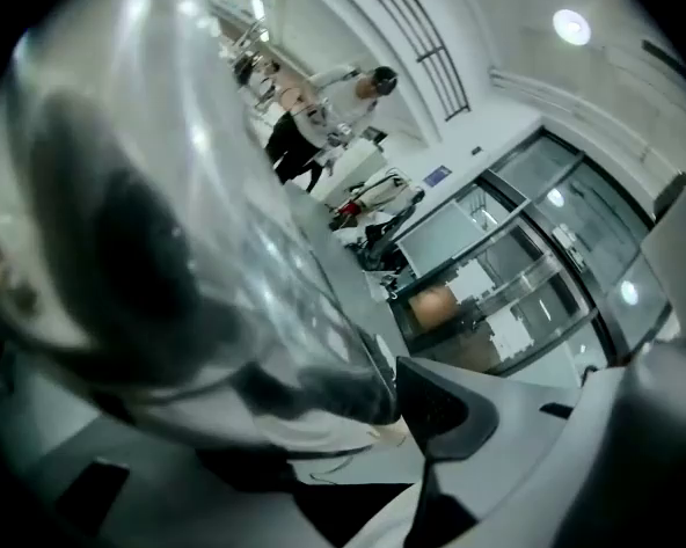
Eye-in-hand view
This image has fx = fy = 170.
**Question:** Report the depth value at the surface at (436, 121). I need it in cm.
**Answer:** about 221.1 cm

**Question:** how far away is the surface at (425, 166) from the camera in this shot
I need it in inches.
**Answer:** about 104.0 in

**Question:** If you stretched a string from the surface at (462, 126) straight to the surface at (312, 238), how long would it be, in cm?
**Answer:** about 346.1 cm

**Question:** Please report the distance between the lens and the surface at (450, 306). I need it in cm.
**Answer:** about 220.2 cm

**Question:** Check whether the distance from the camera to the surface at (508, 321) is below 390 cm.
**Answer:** yes

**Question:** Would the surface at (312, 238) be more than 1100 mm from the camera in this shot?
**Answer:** yes

